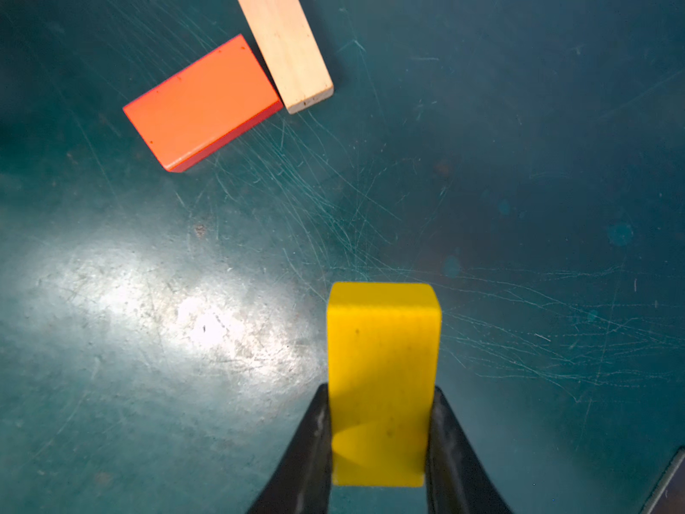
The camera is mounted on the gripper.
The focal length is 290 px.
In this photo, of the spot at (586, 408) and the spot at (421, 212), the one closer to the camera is the spot at (421, 212).
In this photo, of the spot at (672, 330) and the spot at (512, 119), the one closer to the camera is the spot at (512, 119).
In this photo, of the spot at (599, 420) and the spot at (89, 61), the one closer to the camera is the spot at (89, 61).
